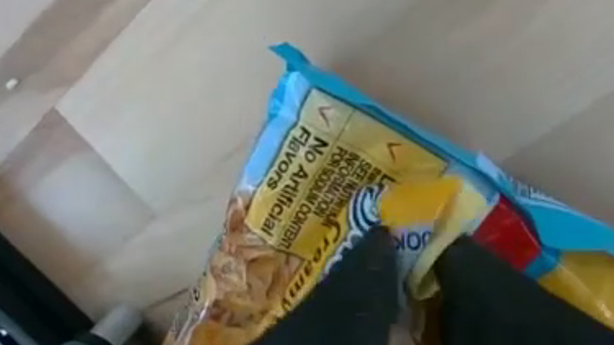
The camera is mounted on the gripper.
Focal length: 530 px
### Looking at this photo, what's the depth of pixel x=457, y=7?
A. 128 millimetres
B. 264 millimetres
A. 128 millimetres

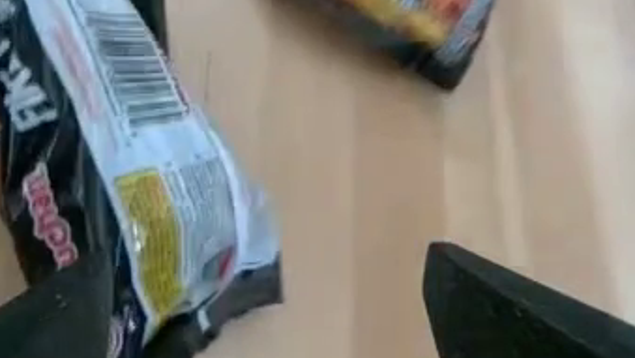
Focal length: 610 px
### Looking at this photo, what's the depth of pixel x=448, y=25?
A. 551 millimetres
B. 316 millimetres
B. 316 millimetres

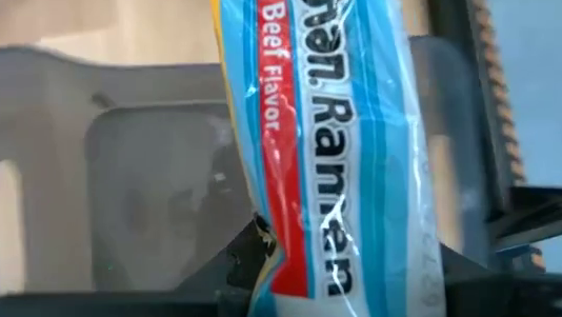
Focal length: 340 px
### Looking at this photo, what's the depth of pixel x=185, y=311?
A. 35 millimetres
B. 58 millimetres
A. 35 millimetres

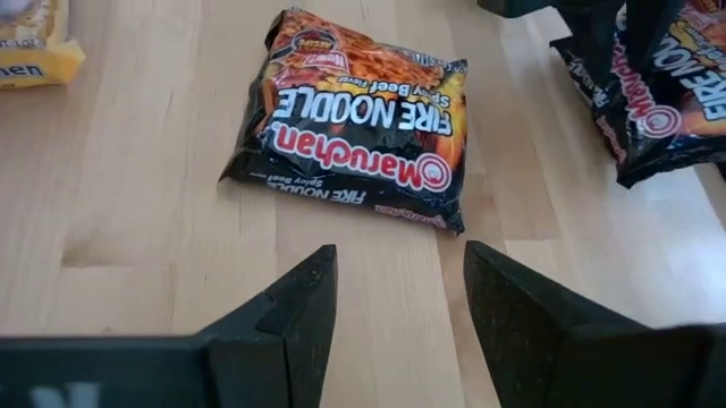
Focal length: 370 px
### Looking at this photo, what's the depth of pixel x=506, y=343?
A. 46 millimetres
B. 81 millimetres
B. 81 millimetres

